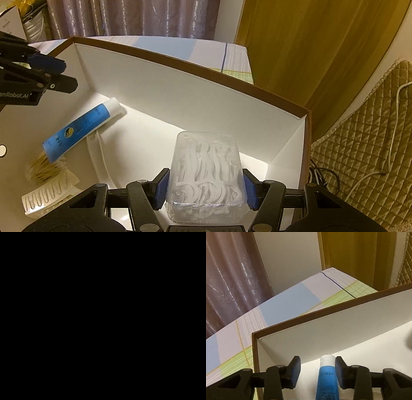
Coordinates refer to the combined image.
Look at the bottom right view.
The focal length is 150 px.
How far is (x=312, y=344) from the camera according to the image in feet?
0.79

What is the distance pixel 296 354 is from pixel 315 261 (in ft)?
1.21

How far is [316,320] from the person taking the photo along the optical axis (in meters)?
0.20

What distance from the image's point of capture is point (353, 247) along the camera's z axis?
0.51 metres

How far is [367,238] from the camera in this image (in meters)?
0.53

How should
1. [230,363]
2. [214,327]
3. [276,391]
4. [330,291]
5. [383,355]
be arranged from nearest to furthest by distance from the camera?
[276,391] → [383,355] → [230,363] → [330,291] → [214,327]

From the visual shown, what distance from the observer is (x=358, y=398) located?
0.202 ft

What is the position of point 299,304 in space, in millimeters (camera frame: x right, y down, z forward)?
(-23, -28, 391)

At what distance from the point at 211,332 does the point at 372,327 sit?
1379mm

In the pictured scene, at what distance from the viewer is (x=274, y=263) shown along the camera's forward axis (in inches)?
35.78

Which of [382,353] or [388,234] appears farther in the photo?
[388,234]

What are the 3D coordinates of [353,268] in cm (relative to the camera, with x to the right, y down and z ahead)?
(17.6, -19.2, 57.8)

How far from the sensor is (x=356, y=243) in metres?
0.51

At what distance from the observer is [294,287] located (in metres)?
0.45

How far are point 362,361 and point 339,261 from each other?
0.38 m

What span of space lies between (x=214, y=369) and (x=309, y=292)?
315mm

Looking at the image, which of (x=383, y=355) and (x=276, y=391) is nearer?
(x=276, y=391)
